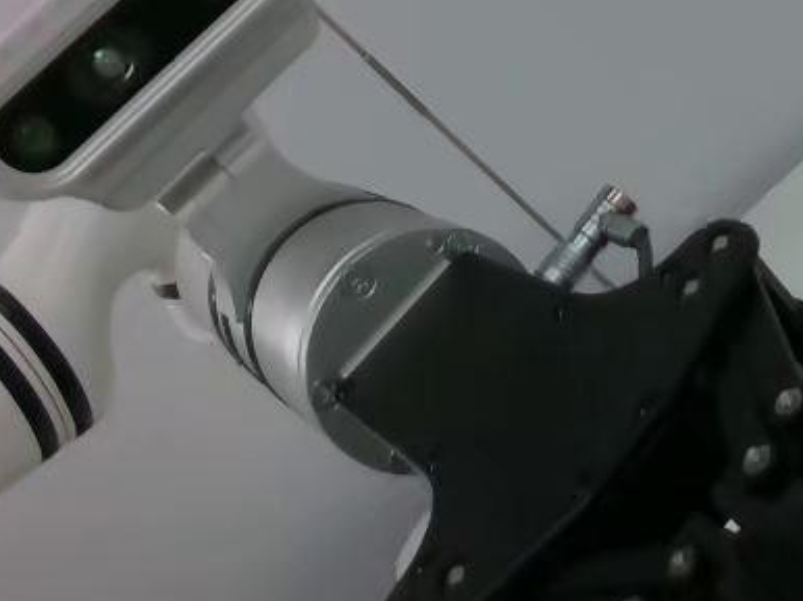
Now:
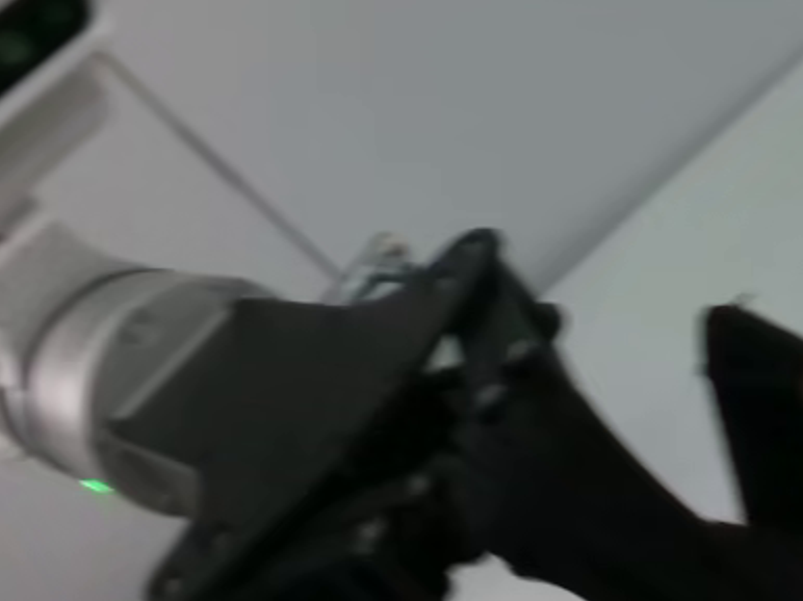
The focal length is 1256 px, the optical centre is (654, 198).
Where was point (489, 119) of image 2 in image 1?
[672, 44]
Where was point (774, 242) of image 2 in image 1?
out of view
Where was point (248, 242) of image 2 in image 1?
[436, 170]
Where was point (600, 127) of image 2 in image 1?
[785, 51]
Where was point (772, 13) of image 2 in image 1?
out of view
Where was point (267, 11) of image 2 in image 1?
out of view
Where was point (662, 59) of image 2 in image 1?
out of view
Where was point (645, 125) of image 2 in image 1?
out of view
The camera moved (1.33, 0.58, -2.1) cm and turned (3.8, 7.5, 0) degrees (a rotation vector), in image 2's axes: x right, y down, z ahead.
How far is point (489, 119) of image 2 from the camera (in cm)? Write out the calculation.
Same point in image 1: (672, 44)
Lens distortion: small
Without the rotation = (672, 44) rotated by (-3.8, -7.5, 0) degrees = (507, 127)
Disparity in x = 507 − 489 = 18 px
Pixels from centre = 507 − 654 = -147 px
Depth = (focal length × move right − pixels from centre × move ahead) / disparity = (1256 × 1.33 − (-147) × (-2.1)) / 18 = (1670.48 − 308.7) / 18 = 1361.78 / 18 = 75.7 cm
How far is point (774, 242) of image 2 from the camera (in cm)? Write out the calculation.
Same point in image 1: out of view, so can't triangulate
Depth ≈ 69.7 cm
